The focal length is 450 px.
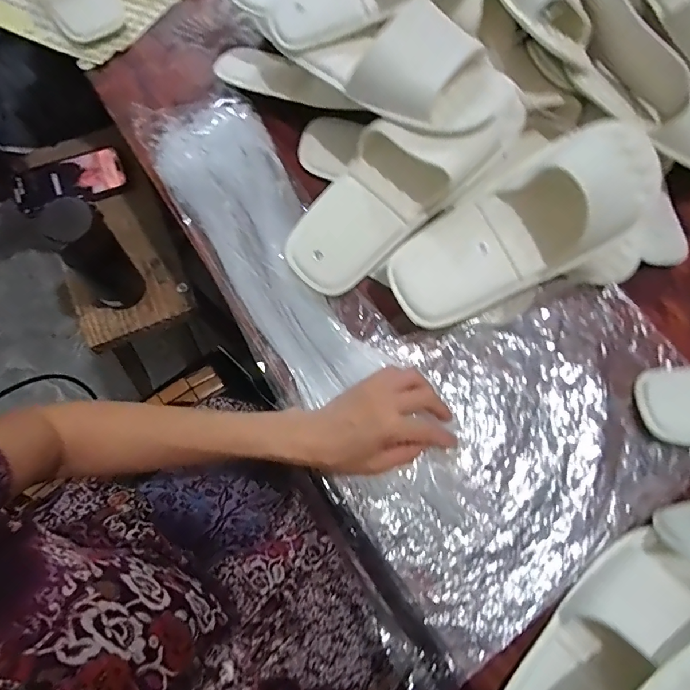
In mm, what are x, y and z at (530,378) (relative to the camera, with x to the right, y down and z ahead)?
(192, 35, 468)

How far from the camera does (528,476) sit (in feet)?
1.460

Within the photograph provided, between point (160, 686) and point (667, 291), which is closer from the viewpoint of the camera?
point (160, 686)

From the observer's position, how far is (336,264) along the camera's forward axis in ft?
1.508

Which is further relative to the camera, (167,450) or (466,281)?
(466,281)

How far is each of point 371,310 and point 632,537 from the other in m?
0.328

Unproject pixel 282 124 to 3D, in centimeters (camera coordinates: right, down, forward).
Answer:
(-7.4, -25.9, 53.2)

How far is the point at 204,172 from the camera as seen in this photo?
492mm

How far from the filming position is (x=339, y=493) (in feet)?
1.395

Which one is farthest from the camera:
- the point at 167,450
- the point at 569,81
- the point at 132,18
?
the point at 132,18

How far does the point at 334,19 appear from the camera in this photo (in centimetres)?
44.8

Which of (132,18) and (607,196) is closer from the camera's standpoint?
(607,196)

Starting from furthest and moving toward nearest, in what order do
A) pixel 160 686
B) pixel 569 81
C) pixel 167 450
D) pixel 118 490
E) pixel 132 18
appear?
pixel 132 18 > pixel 569 81 > pixel 118 490 > pixel 167 450 > pixel 160 686

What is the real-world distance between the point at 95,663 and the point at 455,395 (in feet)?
1.148

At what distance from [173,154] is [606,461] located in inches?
21.70

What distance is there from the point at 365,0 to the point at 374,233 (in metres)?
0.224

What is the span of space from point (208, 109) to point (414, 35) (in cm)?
24.2

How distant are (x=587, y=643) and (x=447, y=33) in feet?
1.785

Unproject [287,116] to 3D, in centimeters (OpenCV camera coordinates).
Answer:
(-6.7, -26.8, 53.2)

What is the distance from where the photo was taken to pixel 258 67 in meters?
0.531

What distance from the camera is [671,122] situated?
47.1 centimetres

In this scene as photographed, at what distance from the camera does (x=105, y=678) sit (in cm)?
21.1

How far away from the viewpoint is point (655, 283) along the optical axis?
517 millimetres
